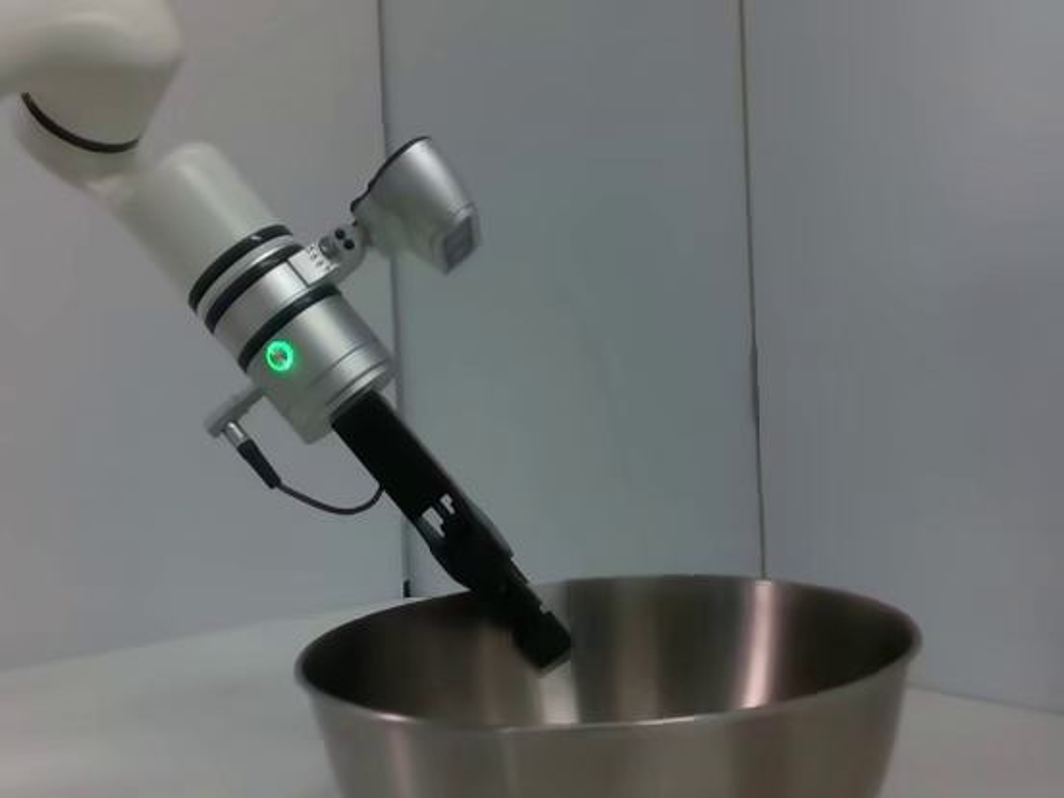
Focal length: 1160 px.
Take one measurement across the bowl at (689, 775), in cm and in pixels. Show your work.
True span: about 17.6 cm
Opposite edges: (328, 750), (891, 750)
Span in pixels = 891 - 328 = 563 px
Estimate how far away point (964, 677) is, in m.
0.643
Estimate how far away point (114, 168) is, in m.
0.506
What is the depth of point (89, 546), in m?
0.869
